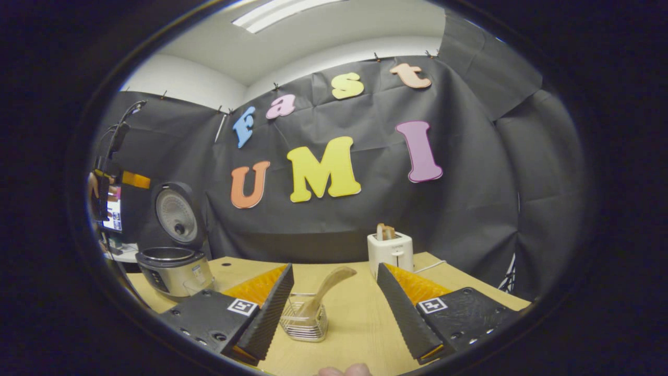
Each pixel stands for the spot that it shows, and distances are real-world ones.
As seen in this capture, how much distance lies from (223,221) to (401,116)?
4.149 feet

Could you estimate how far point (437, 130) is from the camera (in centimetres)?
60.1

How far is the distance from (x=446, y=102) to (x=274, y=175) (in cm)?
101.3

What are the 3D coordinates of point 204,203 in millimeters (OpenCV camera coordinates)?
(-1006, -3, 1083)

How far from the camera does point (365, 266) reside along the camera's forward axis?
677 millimetres

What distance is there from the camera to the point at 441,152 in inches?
23.69

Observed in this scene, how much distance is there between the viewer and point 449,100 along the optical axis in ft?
1.81

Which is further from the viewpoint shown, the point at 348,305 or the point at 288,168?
the point at 288,168

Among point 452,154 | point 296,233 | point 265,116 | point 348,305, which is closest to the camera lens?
point 348,305

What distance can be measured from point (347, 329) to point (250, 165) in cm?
105.7

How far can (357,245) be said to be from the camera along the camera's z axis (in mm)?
721

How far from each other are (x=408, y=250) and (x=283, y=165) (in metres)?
0.75

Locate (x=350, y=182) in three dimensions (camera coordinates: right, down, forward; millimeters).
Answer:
(81, -104, 730)

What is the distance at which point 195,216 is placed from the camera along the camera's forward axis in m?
0.36

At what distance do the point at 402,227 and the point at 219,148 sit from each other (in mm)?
1487

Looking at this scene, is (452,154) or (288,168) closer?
(452,154)

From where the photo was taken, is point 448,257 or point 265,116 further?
point 265,116

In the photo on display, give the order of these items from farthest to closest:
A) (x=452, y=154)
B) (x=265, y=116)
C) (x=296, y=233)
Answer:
(x=265, y=116)
(x=296, y=233)
(x=452, y=154)

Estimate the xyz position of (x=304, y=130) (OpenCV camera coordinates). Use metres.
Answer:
(-0.149, -0.449, 0.851)

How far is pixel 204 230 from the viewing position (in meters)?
0.40

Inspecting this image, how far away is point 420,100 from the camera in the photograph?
2.042 feet

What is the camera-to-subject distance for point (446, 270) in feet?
1.50

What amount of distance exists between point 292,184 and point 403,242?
0.60 meters
